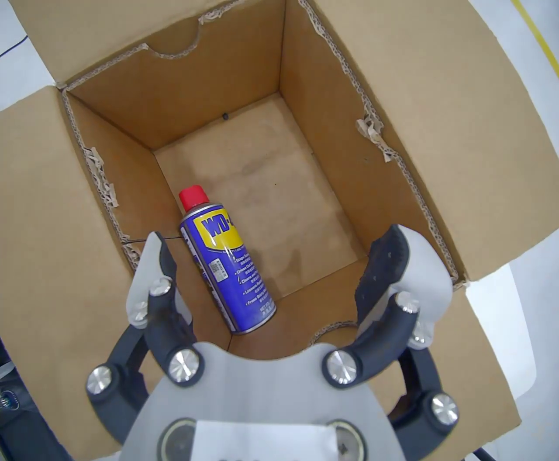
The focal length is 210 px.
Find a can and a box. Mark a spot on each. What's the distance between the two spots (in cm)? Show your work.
Can: pixel (225, 262), depth ≈ 24.8 cm
Box: pixel (244, 60), depth ≈ 23.6 cm
Offset across the image ≈ 23.9 cm
Depth offset = 24.8 − 23.6 = 1.2 cm
Straight-line distance = √(offset across the image² + depth offset²) = √(23.9² + 1.2²) = 23.9 cm
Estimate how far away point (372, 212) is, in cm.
24.3
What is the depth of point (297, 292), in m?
0.30
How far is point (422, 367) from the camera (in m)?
0.07
